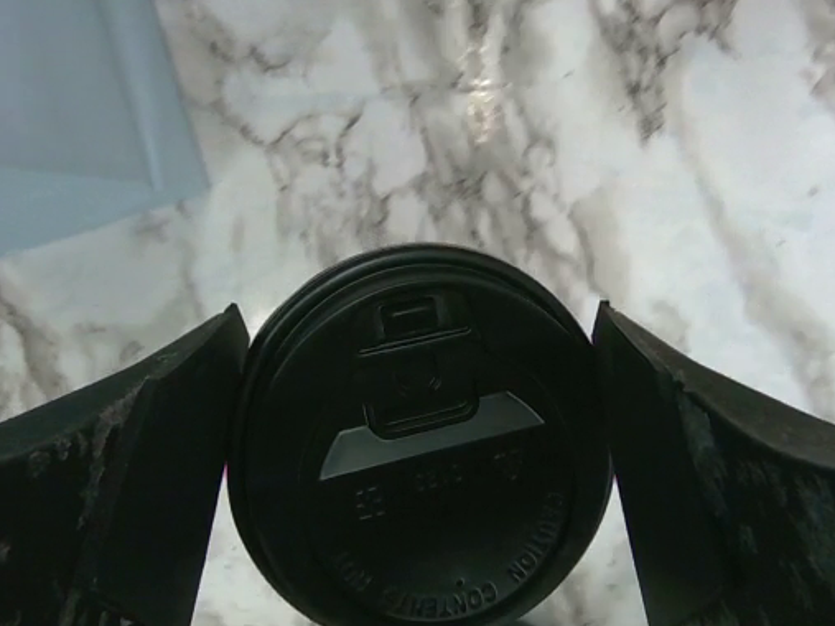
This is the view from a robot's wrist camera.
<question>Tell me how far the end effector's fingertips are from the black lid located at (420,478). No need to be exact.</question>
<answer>My estimate: 33 mm.</answer>
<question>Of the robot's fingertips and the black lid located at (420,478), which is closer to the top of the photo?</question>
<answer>The robot's fingertips are closer to the top edge than the black lid located at (420,478).</answer>
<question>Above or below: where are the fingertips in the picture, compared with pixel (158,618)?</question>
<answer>The fingertips appear above pixel (158,618) in the picture.</answer>
